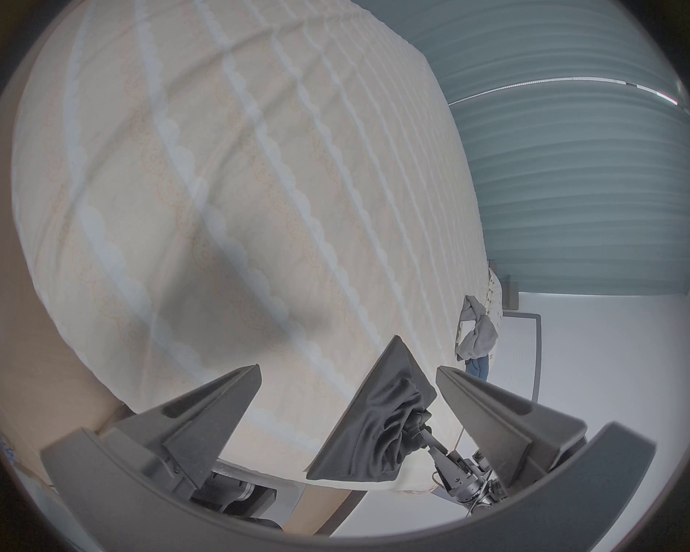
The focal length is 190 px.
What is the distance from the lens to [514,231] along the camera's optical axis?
1.192 m

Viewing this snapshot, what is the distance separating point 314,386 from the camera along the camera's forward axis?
0.178 meters

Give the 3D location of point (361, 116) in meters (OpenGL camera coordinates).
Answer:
(0.025, 0.235, -0.230)

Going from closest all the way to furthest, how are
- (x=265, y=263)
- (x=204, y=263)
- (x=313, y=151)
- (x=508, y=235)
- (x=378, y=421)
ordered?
(x=204, y=263) → (x=265, y=263) → (x=313, y=151) → (x=378, y=421) → (x=508, y=235)

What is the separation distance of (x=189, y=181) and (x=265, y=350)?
141 mm

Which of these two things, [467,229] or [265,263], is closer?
[265,263]

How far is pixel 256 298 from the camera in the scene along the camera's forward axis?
0.141m

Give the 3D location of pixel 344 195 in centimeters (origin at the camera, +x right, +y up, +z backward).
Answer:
(-0.1, 9.2, -20.8)

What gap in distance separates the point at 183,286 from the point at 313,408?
0.555ft

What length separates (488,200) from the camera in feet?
3.868

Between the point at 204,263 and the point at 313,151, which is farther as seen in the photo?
the point at 313,151

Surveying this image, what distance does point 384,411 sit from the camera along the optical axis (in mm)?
220

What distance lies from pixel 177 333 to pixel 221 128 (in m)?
0.158

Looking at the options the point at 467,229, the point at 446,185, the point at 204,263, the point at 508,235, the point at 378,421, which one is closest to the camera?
the point at 204,263

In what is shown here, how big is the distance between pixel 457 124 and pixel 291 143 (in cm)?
145.2

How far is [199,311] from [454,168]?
846mm

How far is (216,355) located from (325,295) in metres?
0.111

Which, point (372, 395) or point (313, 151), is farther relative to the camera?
point (372, 395)

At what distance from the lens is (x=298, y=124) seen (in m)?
0.163

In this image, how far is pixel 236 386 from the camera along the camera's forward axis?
65 mm

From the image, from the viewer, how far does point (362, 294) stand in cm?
23.0

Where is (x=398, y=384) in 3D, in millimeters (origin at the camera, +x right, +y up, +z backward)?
(85, -171, -271)

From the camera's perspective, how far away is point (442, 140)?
1.723 feet
